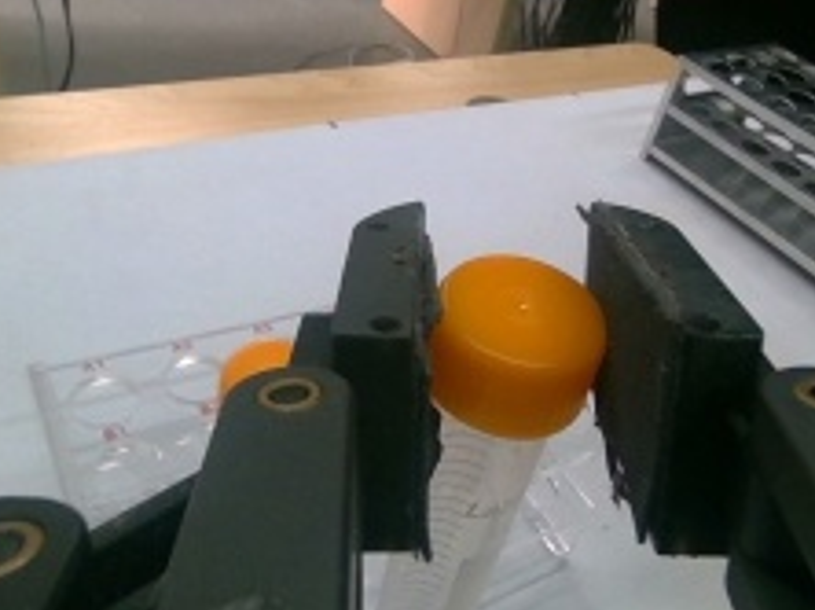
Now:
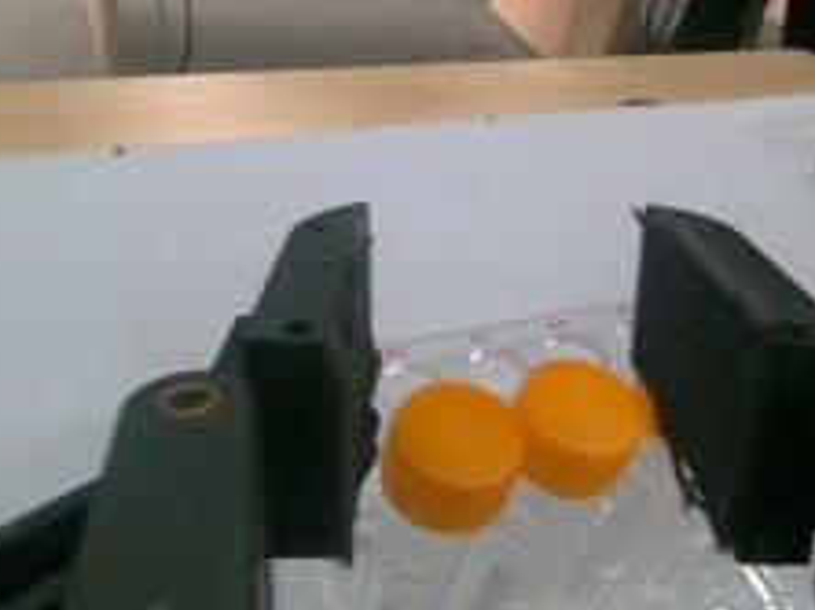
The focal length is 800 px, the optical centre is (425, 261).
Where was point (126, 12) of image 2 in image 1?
[4, 25]
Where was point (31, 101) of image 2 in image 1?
out of view
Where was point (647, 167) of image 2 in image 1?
[481, 162]
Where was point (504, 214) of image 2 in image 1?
[339, 215]
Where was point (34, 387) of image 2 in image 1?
out of view
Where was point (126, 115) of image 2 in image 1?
out of view
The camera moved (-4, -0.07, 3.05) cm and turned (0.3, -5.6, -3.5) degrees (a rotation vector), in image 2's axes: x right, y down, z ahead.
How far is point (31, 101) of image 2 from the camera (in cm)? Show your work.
In image 1: out of view, so can't triangulate
Depth by eye ≈ 41.4 cm
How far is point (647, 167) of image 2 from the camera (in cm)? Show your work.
In image 1: (481, 162)
Lens distortion: small
Corrected for the turn = (481, 162) rotated by (-0.3, 5.6, 3.5) degrees = (566, 171)
Disparity in x = 566 − 647 = -81 px
Pixels from centre = 566 − 425 = 141 px
Depth = (focal length × move right − pixels from centre × move ahead) / disparity = (800 × (-4) − 141 × 3.05) / (-81) = (-3200 − 430.05) / (-81) = -3630.05 / (-81) = 44.8 cm
